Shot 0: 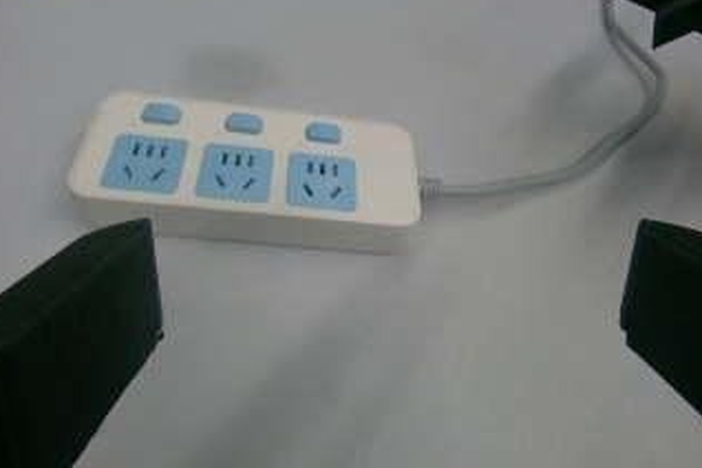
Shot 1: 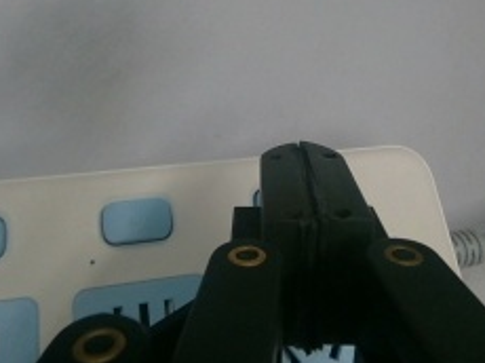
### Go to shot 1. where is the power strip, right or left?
left

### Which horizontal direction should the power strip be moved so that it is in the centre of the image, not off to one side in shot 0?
right

